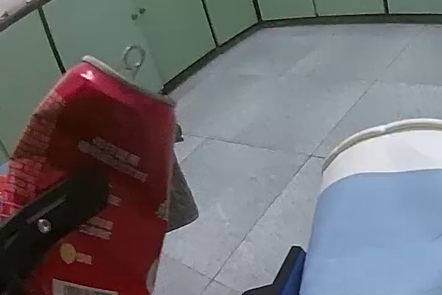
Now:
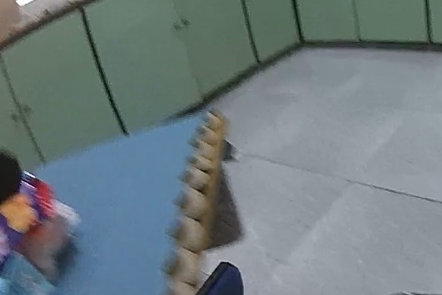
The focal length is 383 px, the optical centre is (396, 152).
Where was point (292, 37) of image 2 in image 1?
[250, 18]
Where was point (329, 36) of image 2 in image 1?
[286, 14]
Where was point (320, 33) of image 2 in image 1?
[278, 12]
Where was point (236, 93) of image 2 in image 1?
[197, 78]
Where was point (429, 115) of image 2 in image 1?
[387, 86]
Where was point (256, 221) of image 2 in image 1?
[222, 201]
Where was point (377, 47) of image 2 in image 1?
[335, 22]
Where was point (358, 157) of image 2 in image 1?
[317, 131]
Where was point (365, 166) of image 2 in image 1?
[324, 140]
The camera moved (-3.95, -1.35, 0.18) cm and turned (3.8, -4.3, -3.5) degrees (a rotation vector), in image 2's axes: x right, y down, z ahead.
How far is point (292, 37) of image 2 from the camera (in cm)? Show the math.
Same point in image 1: (250, 18)
Lens distortion: too large to triangulate
Estimated depth ≈ 239.3 cm
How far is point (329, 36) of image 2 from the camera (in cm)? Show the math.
Same point in image 1: (286, 14)
Lens distortion: too large to triangulate
Estimated depth ≈ 236.6 cm
